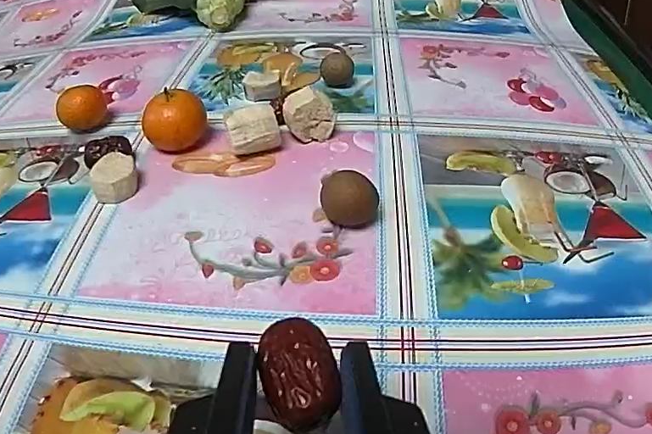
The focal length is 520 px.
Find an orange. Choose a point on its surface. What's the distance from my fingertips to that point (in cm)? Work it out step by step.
Where the fingertips would meet: pixel (297, 372), depth: about 12.9 cm
Orange: pixel (174, 122), depth: about 26.1 cm
Ahead = object depth - fingertip depth = 26.1 - 12.9 = 13.2 cm
Right of the fingertips: about -6.3 cm
Down from the fingertips: about -9.1 cm
Distance = sqrt(ahead^2 + right^2 + down^2) = sqrt(13.2^2 + (-6.3)^2 + (-9.1)^2) = 17.2 cm
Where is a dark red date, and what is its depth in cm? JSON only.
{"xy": [301, 382], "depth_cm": 11.1}
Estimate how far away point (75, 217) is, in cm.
24.3
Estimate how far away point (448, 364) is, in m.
0.170
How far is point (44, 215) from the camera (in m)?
0.246
